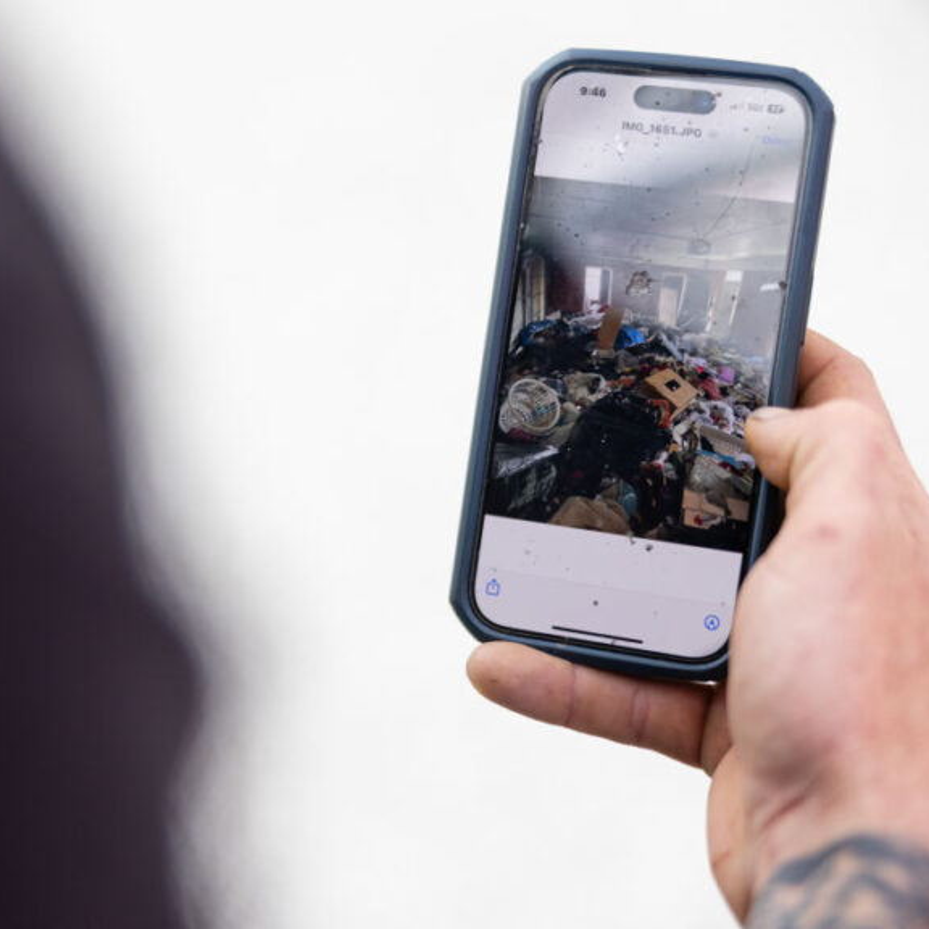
> How much further from the camera does the surface at 284,123 appear to be than the surface at 691,579? Round it. Use a full sentence.
The surface at 284,123 is farther from the camera than the surface at 691,579 by 8 cm.
> How much further from the camera does the surface at 171,407 appear to be than the smartphone at 641,355? Round it. Use a full sentence.
The surface at 171,407 is farther from the camera than the smartphone at 641,355 by 8 cm.
> please estimate depth for the blue phone case
Round it. Use a full sentence.
The blue phone case sits 39 cm from the camera.
> Please tell me the depth of the surface at 668,599 as seen from the camera. Round it. Use a full sentence.
The z-distance from the camera to the surface at 668,599 is 39 cm.
> If you measured straight from the blue phone case at 504,310 to the smartphone at 641,355 with a ruler, what would you get? Round it. Use a full sentence.
distance from the blue phone case at 504,310 to the smartphone at 641,355 is roughly 4 cm
> How long would a straight line from the surface at 284,123 to the surface at 668,599 be? Round it. Use a full sentence.
From the surface at 284,123 to the surface at 668,599 it is 19 cm.
